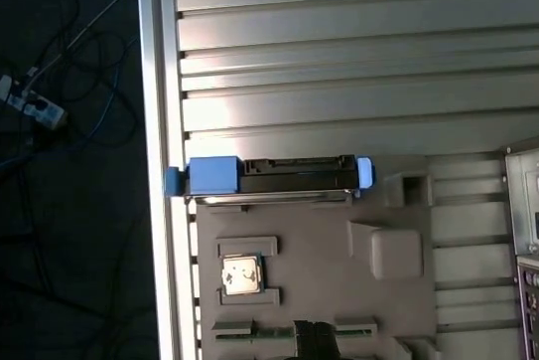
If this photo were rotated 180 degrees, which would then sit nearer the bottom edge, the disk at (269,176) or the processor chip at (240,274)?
the disk
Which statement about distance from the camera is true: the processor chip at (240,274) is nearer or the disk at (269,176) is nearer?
the disk is nearer
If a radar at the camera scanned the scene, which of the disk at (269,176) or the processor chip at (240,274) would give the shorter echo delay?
the disk
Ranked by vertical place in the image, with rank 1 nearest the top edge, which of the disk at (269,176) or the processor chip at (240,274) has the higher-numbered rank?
the processor chip
